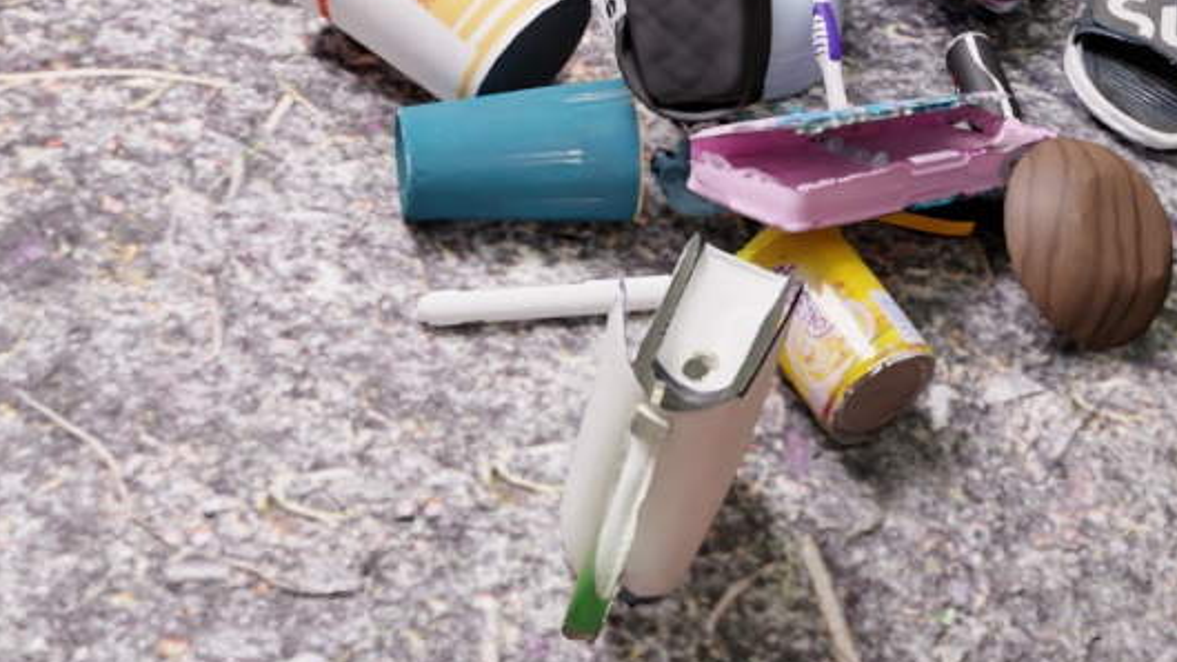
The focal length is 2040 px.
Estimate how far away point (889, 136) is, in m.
1.16
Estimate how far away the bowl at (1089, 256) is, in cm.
110.6
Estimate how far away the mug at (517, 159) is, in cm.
106.9
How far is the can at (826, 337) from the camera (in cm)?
103.2
